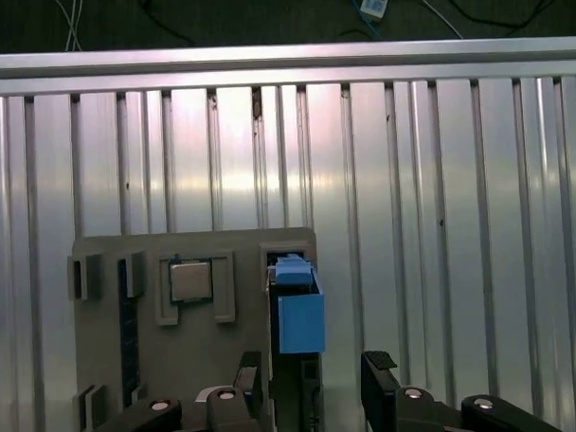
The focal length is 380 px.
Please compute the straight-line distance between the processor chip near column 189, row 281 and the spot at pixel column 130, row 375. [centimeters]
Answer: about 8.8 centimetres
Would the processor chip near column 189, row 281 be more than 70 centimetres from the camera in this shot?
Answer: no
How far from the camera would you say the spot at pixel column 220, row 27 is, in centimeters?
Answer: about 118.3 centimetres
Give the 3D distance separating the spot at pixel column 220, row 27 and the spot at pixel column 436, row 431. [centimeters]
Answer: about 129.3 centimetres
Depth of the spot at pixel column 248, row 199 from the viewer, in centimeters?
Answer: about 33.1 centimetres
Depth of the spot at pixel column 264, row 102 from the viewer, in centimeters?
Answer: about 33.6 centimetres
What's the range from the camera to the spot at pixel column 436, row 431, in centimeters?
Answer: about 9.1 centimetres
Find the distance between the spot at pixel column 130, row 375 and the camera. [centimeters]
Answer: about 29.9 centimetres
